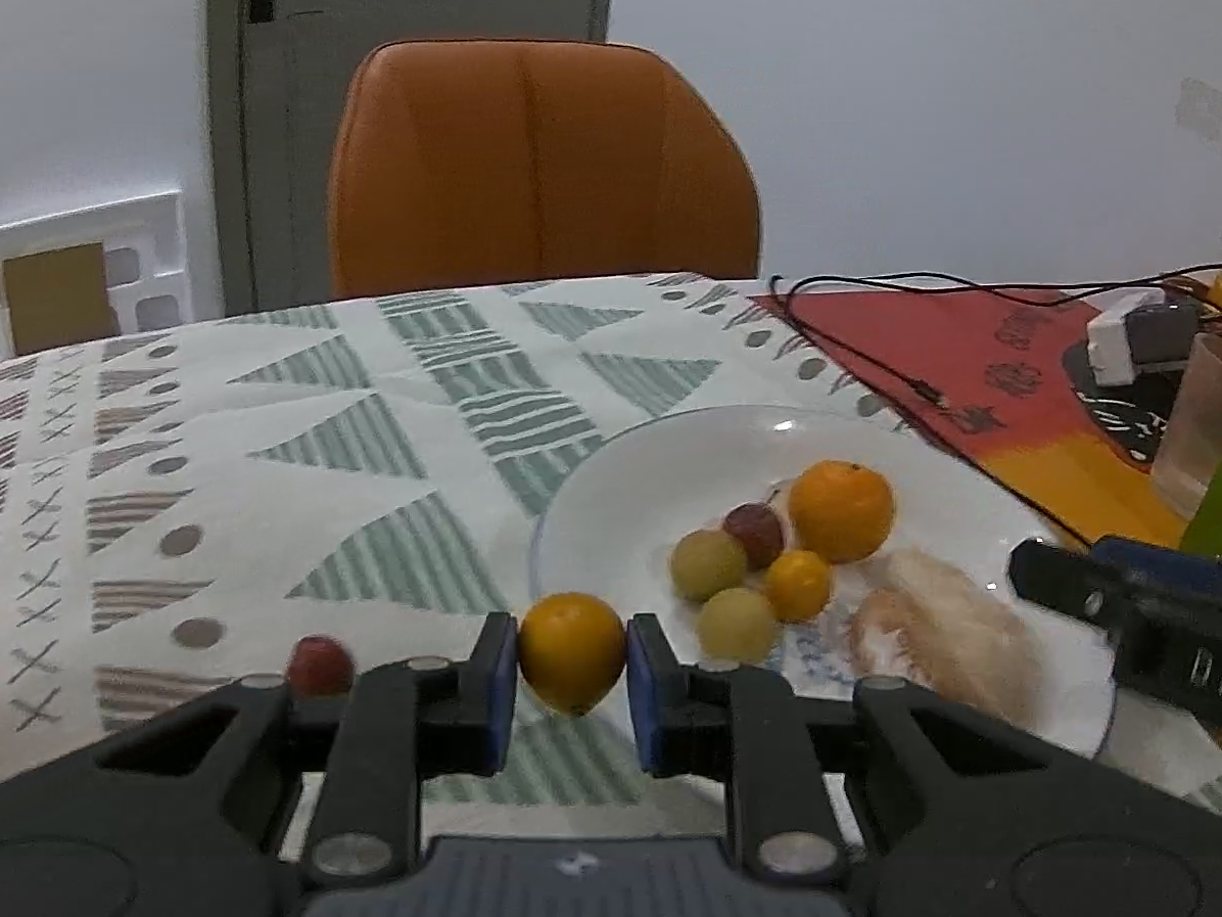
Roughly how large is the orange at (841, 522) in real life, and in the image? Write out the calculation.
Physical size ≈ 3.9 cm
Opposite edges: (841, 461), (841, 561)
Apparent size = 561 - 461 = 100 px
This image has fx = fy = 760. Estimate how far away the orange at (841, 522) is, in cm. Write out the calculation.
Depth = focal length × physical size / apparent size = 760 × 3.9 / 100 = 29.6 cm
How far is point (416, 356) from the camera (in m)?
0.404
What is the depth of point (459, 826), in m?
0.189
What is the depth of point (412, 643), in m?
0.243
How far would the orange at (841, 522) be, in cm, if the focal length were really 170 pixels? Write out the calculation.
Depth = focal length × physical size / apparent size = 170 × 3.9 / 100 = 6.6 cm
